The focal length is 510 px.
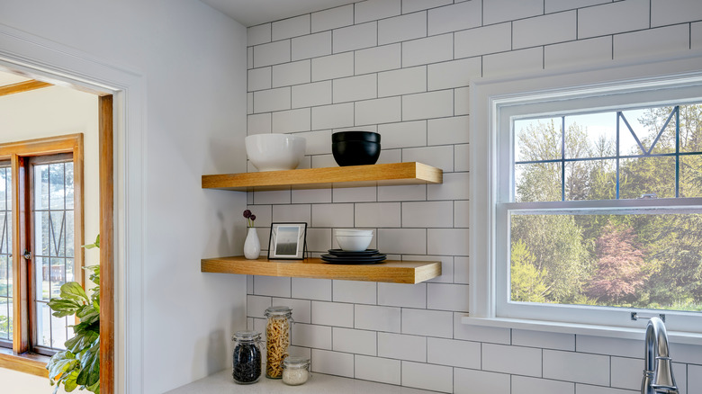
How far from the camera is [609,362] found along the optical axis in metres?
1.71

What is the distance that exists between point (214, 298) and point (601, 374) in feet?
5.10

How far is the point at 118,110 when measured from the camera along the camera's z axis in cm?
184

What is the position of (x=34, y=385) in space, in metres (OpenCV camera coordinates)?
(-1.92, 1.15, 3.07)

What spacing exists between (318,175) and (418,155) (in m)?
0.42

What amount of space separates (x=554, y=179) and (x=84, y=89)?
1.72 metres

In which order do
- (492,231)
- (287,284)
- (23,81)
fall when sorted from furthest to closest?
(23,81) → (287,284) → (492,231)

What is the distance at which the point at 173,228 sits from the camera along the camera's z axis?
2033 mm

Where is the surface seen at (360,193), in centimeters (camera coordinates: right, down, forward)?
(4, -1, 216)

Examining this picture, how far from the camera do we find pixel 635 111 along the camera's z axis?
1.76 meters

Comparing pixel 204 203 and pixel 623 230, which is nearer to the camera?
pixel 623 230

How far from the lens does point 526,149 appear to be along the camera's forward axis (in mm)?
1930

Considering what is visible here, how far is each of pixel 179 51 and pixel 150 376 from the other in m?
1.29

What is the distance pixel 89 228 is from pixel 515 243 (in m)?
2.33

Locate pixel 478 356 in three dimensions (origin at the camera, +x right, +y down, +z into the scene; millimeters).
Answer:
(480, 602, 1904)

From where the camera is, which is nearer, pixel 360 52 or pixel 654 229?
pixel 654 229

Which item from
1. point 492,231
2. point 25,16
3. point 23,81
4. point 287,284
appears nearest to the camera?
point 25,16

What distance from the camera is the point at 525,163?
1932 millimetres

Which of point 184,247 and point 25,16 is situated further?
point 184,247

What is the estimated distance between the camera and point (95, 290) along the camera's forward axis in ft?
8.15

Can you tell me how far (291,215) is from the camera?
7.61 ft

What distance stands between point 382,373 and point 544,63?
4.47ft

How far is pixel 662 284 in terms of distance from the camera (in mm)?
1690
